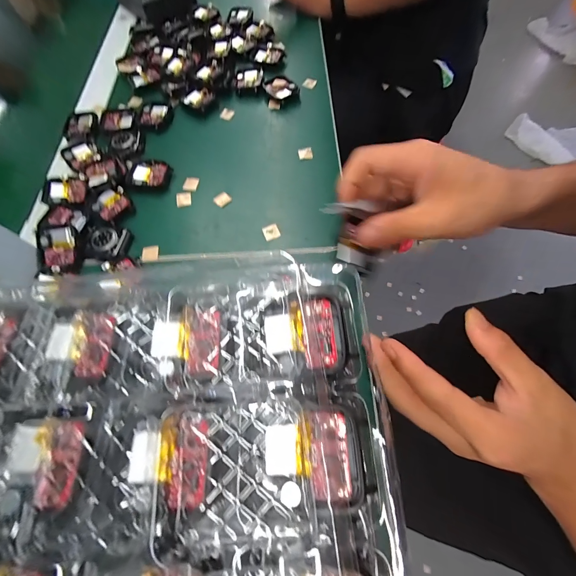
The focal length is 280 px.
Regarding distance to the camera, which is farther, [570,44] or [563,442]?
[570,44]

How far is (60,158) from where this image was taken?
12.26 inches

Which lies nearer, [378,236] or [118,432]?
[118,432]

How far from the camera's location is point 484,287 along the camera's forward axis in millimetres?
436

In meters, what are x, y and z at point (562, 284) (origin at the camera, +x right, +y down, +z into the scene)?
(0.394, -0.005, 0.397)

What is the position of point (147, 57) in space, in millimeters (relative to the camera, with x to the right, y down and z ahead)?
(-196, -322, 387)

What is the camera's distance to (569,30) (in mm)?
1451

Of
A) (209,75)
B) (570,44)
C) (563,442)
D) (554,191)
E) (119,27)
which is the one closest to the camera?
(563,442)

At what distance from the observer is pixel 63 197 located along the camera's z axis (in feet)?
0.974

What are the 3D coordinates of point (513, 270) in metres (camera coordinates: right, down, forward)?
(0.342, -0.027, 0.420)

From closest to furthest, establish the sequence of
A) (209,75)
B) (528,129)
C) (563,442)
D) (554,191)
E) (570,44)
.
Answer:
(563,442)
(554,191)
(209,75)
(528,129)
(570,44)

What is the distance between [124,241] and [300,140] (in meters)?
0.237

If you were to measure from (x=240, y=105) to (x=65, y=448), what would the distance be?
38.4cm

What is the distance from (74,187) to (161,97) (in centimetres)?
16.6

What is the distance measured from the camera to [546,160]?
4.029ft

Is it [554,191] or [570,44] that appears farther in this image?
[570,44]

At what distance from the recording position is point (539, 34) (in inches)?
57.53

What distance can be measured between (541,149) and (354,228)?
5.154 ft

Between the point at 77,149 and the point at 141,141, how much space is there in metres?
0.072

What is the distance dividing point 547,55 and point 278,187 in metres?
2.010

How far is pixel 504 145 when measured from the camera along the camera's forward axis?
4.075ft

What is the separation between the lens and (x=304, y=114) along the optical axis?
349mm

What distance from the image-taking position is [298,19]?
0.414 meters
